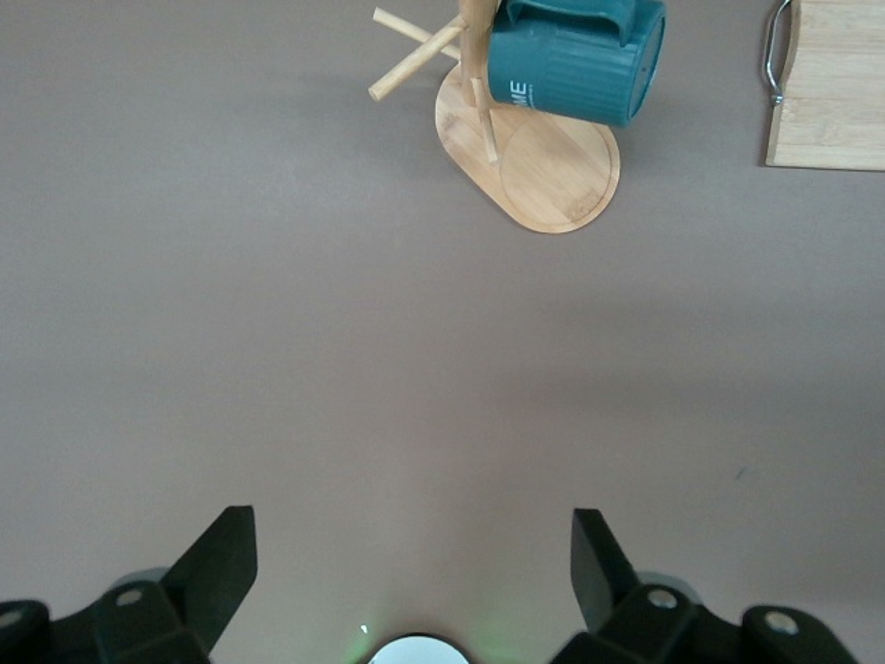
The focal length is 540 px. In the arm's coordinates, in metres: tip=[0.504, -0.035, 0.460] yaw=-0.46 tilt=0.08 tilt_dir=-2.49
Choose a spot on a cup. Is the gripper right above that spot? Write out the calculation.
Cup: pixel (581, 69)
Where the gripper would land: (452, 327)
Error right in the picture ≈ 0.092 m
Error up in the picture ≈ 0.200 m
Picture right, in the arm's axes = (cos(yaw), sin(yaw)) = (cos(-0.46), sin(-0.46)) = (0.896, -0.444)
Picture up, in the arm's axes = (-sin(yaw), cos(yaw)) = (0.444, 0.896)
Move = error right · picture right + error up · picture up = 0.092 · (0.896, -0.444) + 0.200 · (0.444, 0.896) = (0.171, 0.138) m
Goal = tip + move = (0.504, -0.035) + (0.171, 0.138) = (0.675, 0.103) m
Length of the move = √(0.171² + 0.138²) = 0.220 m
Lined up (within 0.02 m)? 0.220 ≥ 0.02, so no
